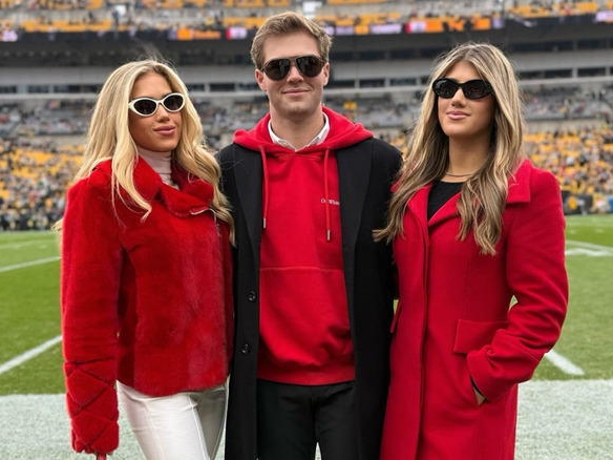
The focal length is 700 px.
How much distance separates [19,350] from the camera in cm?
701

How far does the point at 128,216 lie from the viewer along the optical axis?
2259mm

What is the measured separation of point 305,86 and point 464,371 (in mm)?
1110

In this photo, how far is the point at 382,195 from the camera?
2491 millimetres

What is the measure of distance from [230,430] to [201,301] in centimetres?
46

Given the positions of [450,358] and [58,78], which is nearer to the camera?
[450,358]

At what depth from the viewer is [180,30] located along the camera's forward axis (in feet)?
155

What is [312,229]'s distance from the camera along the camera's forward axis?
2.38 m

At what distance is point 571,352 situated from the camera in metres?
6.32

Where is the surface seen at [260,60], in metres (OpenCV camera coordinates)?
(-0.16, -0.61, 2.53)

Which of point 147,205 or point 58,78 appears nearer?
point 147,205

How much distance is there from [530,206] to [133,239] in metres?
1.25

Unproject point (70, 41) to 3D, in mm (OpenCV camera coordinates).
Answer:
(-15862, -12691, 47536)

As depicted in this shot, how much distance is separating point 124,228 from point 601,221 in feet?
80.0

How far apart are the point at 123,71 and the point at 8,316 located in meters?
7.57

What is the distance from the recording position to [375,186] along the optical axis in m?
2.48

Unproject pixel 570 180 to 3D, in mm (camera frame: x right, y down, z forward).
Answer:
(12302, -2324, 32223)

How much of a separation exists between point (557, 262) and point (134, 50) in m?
48.8

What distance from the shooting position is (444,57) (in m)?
2.46

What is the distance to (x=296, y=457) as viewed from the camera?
2379 mm

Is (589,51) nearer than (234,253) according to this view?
No
